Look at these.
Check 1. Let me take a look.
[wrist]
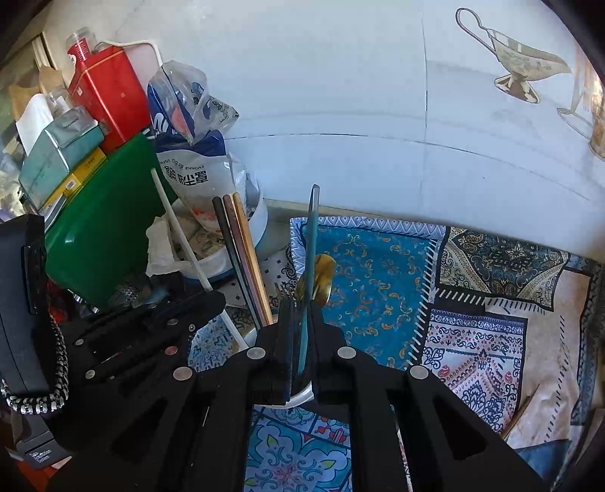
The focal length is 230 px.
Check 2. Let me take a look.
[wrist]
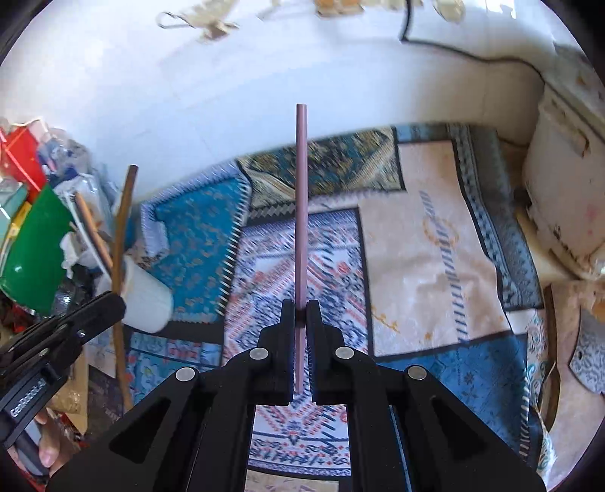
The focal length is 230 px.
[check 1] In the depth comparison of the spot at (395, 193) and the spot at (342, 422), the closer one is the spot at (342, 422).
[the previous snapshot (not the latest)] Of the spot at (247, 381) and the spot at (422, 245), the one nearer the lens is the spot at (247, 381).
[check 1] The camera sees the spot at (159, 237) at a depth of 29.6 cm.
